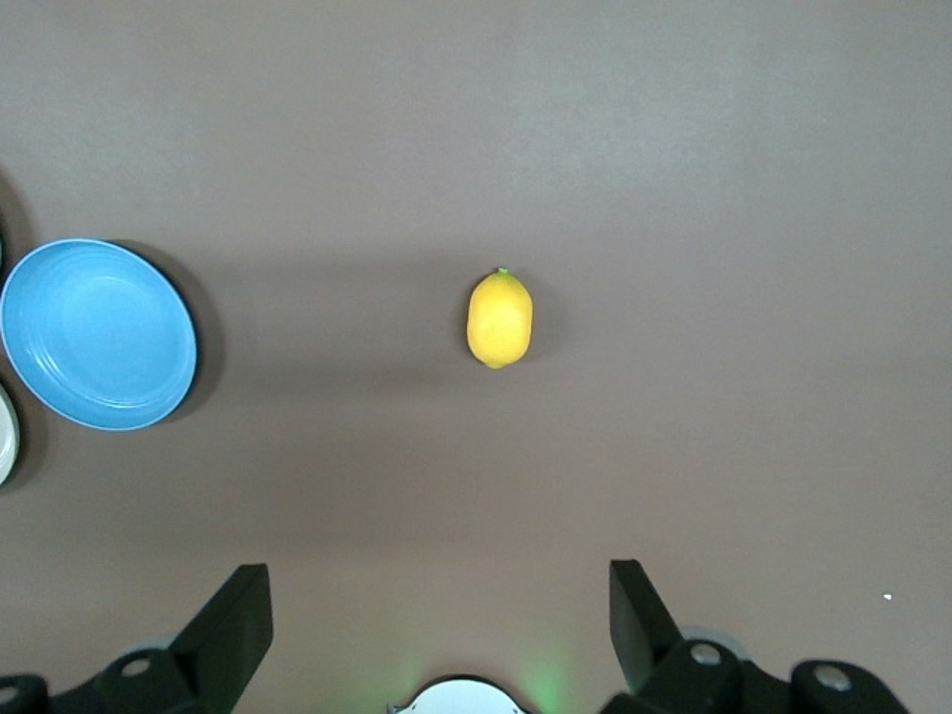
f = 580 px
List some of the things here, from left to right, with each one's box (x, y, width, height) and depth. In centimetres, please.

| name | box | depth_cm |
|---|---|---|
| blue plate | [0, 238, 196, 192] | 58.8 |
| white plate | [0, 387, 19, 96] | 61.2 |
| yellow lemon | [467, 268, 66, 101] | 51.2 |

